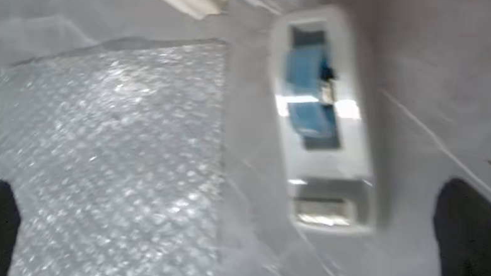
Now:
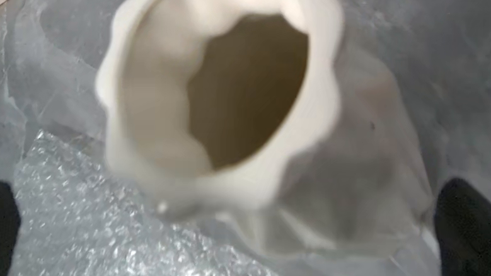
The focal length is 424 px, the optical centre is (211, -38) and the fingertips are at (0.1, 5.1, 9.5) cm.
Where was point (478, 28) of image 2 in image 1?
out of view
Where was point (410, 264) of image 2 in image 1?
[233, 8]
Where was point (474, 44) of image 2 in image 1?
out of view
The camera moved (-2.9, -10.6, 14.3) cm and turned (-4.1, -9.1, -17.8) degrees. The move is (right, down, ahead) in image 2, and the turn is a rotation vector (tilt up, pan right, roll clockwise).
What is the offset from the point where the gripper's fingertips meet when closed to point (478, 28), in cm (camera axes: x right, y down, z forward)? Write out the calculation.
Same point in image 1: out of view, so can't triangulate
Depth ≈ 23.1 cm
Right of the camera ≈ 14.5 cm
Down from the camera ≈ 3.4 cm
From the fingertips = (right, down, depth) − fingertips = (14.5, 3.4, 23.1) − (0.1, 5.1, 9.5) = (14.4, -1.7, 13.6) cm
If I closed now, would that point be between the fingertips? no
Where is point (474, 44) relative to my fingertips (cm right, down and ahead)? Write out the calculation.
Same point in image 1: out of view, so can't triangulate
Depth ≈ 22.8 cm
Right of the camera ≈ 14.1 cm
Down from the camera ≈ 4.1 cm
From the fingertips = (right, down, depth) − fingertips = (14.1, 4.1, 22.8) − (0.1, 5.1, 9.5) = (14.0, -1.0, 13.3) cm
If I closed now, would that point be between the fingertips? no
